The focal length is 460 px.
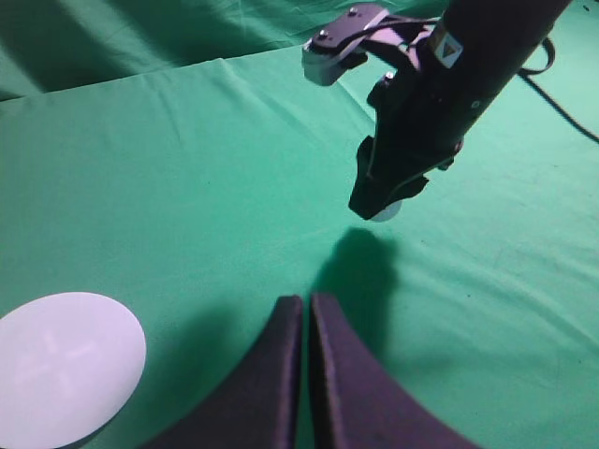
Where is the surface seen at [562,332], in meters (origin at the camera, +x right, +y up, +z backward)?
(0.187, -0.088, -0.332)

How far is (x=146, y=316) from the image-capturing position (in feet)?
1.11

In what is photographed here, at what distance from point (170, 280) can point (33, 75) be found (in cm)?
33.5

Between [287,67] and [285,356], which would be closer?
[285,356]

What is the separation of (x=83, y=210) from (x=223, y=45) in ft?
0.95

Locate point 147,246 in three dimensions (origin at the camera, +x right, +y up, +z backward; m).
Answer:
(-0.128, -0.031, -0.384)

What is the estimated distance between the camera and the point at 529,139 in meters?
0.47

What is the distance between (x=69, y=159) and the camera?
457 millimetres

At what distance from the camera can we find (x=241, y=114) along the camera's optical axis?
504 millimetres

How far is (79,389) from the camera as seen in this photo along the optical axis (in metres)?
0.30

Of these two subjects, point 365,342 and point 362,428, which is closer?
point 362,428

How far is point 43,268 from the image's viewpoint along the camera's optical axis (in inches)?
14.44

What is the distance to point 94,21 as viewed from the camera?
0.51m

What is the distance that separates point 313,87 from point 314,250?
234 millimetres

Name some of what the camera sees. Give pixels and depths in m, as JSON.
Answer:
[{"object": "ball", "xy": [387, 210], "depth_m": 0.355}, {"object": "white round plate", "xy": [66, 366], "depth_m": 0.307}]

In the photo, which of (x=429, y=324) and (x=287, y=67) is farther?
(x=287, y=67)

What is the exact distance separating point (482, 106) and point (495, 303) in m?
0.17

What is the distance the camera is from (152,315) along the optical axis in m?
0.34
